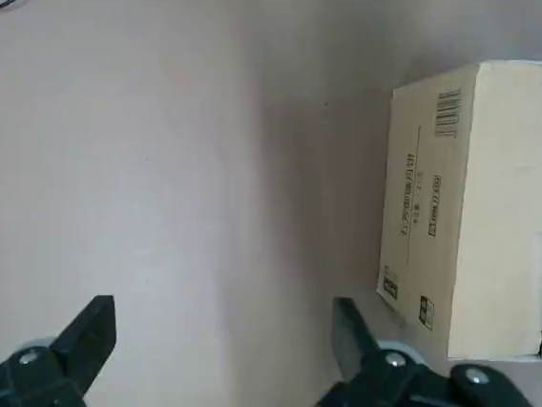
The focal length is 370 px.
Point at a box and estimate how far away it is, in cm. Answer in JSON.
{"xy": [466, 253], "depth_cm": 41.8}
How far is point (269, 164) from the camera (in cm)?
59.7
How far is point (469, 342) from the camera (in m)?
0.43
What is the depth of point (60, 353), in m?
0.11
